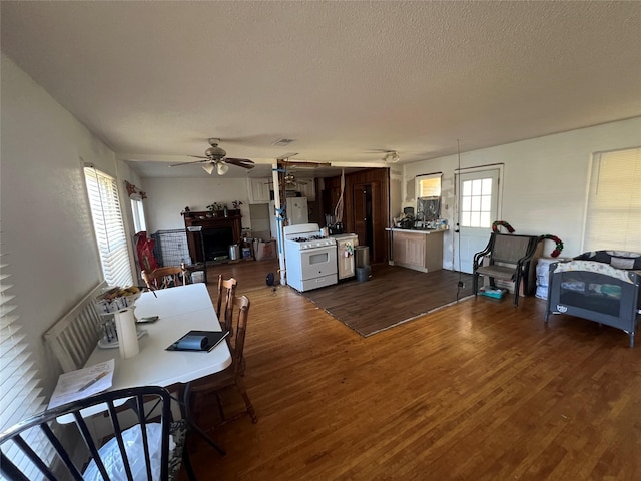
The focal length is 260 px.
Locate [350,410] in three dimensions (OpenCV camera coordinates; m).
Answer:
(0.22, 1.24, 1.89)

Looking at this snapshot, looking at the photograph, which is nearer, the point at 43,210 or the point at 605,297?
the point at 43,210

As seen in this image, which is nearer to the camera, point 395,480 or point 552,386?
point 395,480

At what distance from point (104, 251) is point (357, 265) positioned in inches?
149

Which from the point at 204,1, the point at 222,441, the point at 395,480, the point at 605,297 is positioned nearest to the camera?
the point at 204,1

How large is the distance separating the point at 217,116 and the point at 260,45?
1.20 m

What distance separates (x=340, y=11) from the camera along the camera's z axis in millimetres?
1125

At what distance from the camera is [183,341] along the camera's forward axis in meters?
1.48

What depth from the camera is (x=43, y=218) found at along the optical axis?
146 cm

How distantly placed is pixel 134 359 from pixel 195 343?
0.33 metres

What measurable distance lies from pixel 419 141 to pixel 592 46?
2.23m

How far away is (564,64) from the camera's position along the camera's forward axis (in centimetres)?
166

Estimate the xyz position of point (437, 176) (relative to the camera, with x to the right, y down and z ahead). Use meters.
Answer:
(2.38, -1.30, 5.27)

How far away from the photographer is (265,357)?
259 centimetres

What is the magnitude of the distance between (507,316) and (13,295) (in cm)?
428

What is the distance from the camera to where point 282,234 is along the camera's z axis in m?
4.79

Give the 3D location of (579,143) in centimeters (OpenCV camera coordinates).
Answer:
(340, -127, 339)

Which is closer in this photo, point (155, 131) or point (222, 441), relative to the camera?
point (222, 441)

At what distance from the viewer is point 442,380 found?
215 centimetres

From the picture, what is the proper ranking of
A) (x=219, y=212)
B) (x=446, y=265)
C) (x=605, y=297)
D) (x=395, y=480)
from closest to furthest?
(x=395, y=480) < (x=605, y=297) < (x=446, y=265) < (x=219, y=212)

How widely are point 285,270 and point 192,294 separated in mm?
2601

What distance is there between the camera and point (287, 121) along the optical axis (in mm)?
2582

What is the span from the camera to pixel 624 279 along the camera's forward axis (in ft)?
8.25
